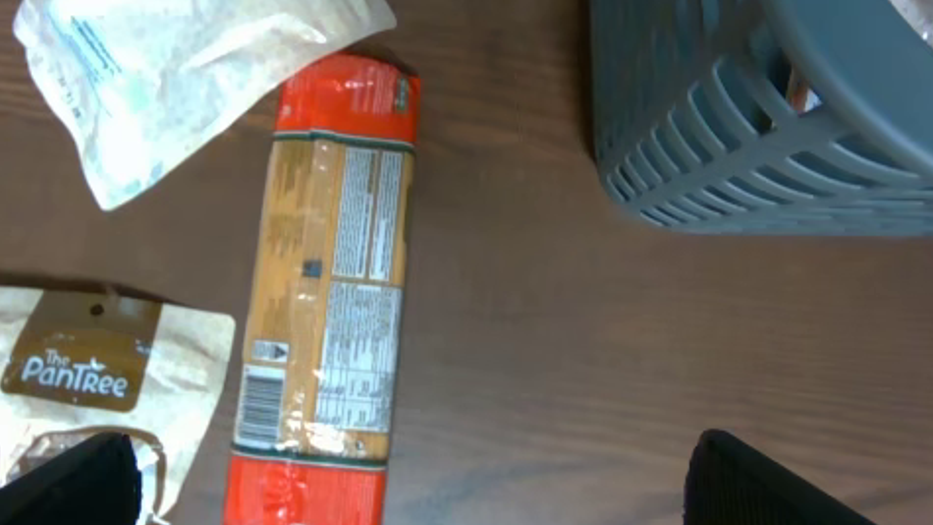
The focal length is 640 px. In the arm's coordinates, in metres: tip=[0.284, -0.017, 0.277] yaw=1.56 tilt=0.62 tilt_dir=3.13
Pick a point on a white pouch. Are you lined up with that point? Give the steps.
White pouch: at (167, 36)
Where the gripper would land, going straight down: (390, 381)
Error right in the image: about -0.132 m
Error up in the image: about 0.196 m
Image right, in the arm's axes = (cos(yaw), sin(yaw)) = (cos(1.56), sin(1.56)) = (0.011, 1.000)
Image up, in the arm's axes = (-sin(yaw), cos(yaw)) = (-1.000, 0.011)
Move = error right * image right + error up * image up = -0.132 * (0.011, 1.000) + 0.196 * (-1.000, 0.011) = (-0.197, -0.130) m
New position = tip + move = (0.284, -0.017) + (-0.197, -0.130) = (0.087, -0.147) m
Length of the move = sqrt((-0.197)^2 + (-0.130)^2) = 0.236 m
Lined up (within 0.02 m)? 0.236 >= 0.02, so no
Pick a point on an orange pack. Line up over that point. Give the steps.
Orange pack: at (303, 508)
Where the gripper would land, going straight down: (390, 381)
Error right in the image: about -0.045 m
Error up in the image: about -0.067 m
Image right, in the arm's axes = (cos(yaw), sin(yaw)) = (cos(1.56), sin(1.56)) = (0.011, 1.000)
Image up, in the arm's axes = (-sin(yaw), cos(yaw)) = (-1.000, 0.011)
Move = error right * image right + error up * image up = -0.045 * (0.011, 1.000) + (-0.067) * (-1.000, 0.011) = (0.067, -0.046) m
New position = tip + move = (0.284, -0.017) + (0.067, -0.046) = (0.351, -0.063) m
Length of the move = sqrt(0.067^2 + (-0.046)^2) = 0.081 m
Lined up already (within 0.02 m)? 0.081 >= 0.02, so no
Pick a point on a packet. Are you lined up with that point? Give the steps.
Packet: at (77, 364)
Where the gripper would land, going straight down: (390, 381)
Error right in the image: about -0.171 m
Error up in the image: about 0.006 m
Image right, in the arm's axes = (cos(yaw), sin(yaw)) = (cos(1.56), sin(1.56)) = (0.011, 1.000)
Image up, in the arm's axes = (-sin(yaw), cos(yaw)) = (-1.000, 0.011)
Move = error right * image right + error up * image up = -0.171 * (0.011, 1.000) + 0.006 * (-1.000, 0.011) = (-0.008, -0.171) m
New position = tip + move = (0.284, -0.017) + (-0.008, -0.171) = (0.276, -0.188) m
Length of the move = sqrt((-0.008)^2 + (-0.171)^2) = 0.171 m
Lined up (within 0.02 m)? 0.171 >= 0.02, so no
